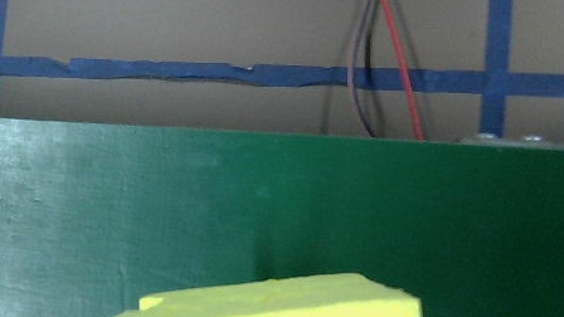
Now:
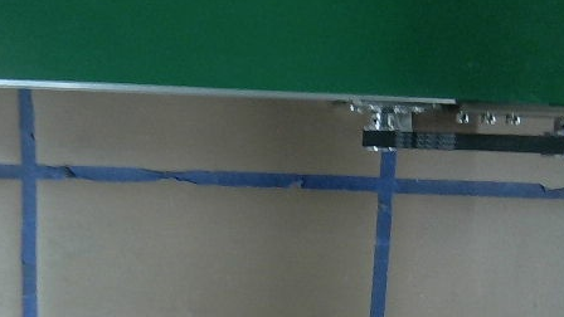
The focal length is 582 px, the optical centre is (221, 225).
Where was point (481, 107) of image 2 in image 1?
out of view
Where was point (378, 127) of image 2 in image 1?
out of view
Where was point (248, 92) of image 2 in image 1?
out of view
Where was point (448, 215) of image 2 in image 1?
out of view
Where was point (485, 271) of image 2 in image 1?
out of view
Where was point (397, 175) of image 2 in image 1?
out of view
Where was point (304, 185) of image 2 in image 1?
out of view
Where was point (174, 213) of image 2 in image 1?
out of view
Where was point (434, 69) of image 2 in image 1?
out of view
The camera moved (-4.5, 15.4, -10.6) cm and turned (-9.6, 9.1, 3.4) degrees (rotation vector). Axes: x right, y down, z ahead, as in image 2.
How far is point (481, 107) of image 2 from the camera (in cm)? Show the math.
Same point in image 1: out of view, so can't triangulate
Depth ≈ 31.4 cm
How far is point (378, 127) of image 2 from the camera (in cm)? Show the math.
Same point in image 1: out of view, so can't triangulate
Depth ≈ 35.5 cm
